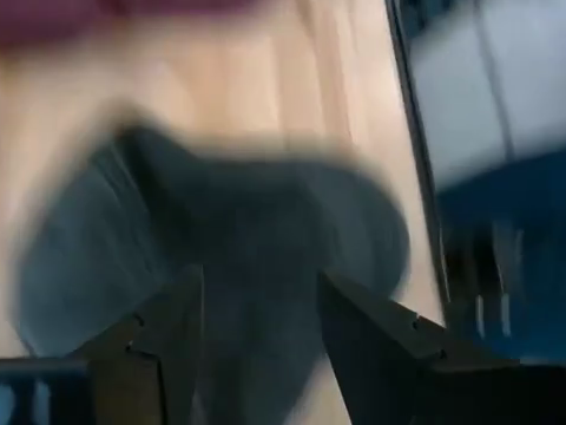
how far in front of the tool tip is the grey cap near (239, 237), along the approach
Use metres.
Approx. 0.137 m
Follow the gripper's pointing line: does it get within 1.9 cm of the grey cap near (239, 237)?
No
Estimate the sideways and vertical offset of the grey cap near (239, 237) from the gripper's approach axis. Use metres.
0.005 m to the left; 0.045 m down
